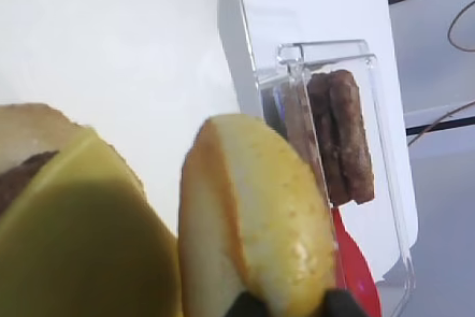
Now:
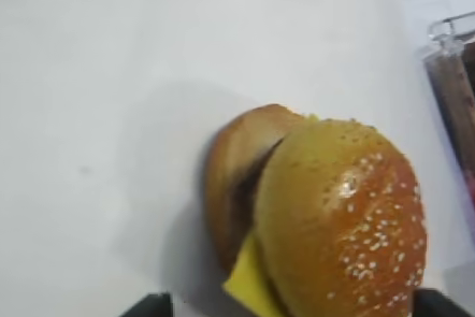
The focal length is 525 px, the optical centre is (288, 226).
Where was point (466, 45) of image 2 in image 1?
[313, 75]
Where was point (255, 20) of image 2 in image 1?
out of view
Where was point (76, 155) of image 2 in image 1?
out of view
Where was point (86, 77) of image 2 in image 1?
out of view
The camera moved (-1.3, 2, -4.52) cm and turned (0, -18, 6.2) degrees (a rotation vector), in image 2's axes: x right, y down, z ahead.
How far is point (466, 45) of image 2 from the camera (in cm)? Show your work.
Same point in image 1: (313, 75)
Lens distortion: small
With the camera's turn undone = (313, 75) rotated by (0, 18, -6.2) degrees = (468, 54)
Disparity in y = 54 − 45 = 9 px, too small to triangulate
Depth ≈ 34.7 cm
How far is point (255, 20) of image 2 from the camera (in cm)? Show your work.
Same point in image 1: out of view, so can't triangulate
Depth ≈ 25.9 cm
